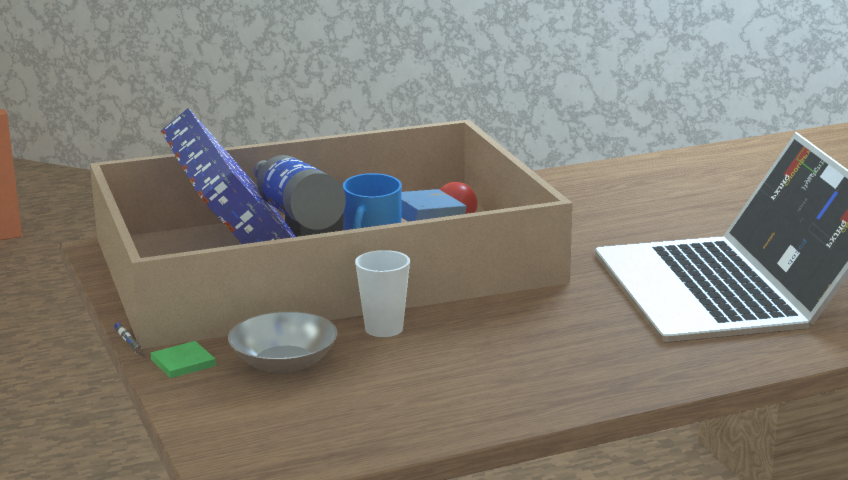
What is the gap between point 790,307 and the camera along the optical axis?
198.1cm

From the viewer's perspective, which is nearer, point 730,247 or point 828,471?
point 730,247

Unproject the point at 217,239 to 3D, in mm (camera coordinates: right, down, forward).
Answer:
(-310, -1, 2248)

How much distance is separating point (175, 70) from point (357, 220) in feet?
10.125

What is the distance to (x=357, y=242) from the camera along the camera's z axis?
1961mm

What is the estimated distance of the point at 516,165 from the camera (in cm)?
219.5

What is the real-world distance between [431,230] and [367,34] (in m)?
2.717

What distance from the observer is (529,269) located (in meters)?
2.063

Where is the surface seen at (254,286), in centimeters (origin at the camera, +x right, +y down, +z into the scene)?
(-21.9, 6.0, 193.5)

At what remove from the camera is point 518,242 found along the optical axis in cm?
204.2

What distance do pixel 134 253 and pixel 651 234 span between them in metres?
0.796

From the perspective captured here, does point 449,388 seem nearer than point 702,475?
Yes

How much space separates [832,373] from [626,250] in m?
0.416

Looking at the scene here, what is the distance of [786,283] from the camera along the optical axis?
2.024 m

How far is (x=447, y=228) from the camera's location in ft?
6.556

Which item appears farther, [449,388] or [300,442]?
[449,388]

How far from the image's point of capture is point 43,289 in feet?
14.180
